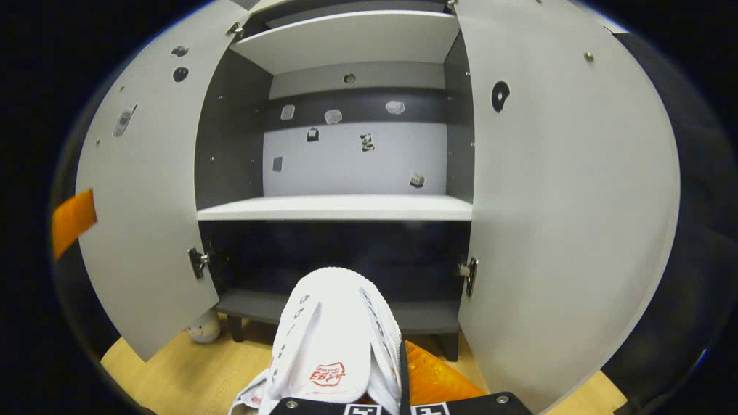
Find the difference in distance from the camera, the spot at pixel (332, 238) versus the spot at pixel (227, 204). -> 5.8 inches
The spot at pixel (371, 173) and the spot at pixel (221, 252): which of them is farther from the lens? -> The spot at pixel (371, 173)
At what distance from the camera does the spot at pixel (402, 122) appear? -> 19.9 inches
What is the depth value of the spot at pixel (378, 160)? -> 20.7 inches
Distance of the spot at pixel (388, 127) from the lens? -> 20.2 inches
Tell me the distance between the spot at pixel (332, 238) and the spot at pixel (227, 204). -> 10.8 inches
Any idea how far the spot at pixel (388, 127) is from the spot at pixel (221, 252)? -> 19.3 inches
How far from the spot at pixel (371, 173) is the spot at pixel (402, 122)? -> 6.1 inches
